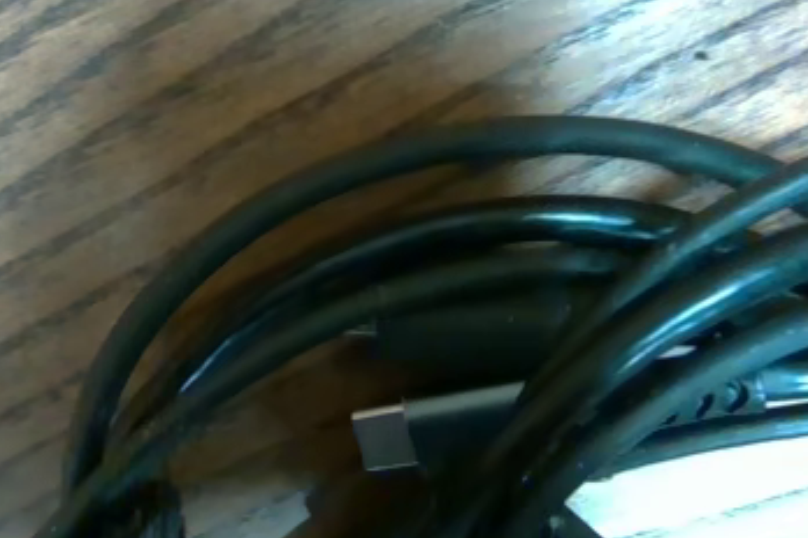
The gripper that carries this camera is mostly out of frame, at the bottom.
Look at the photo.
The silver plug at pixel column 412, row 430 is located 2 centimeters from the end effector's fingertips.
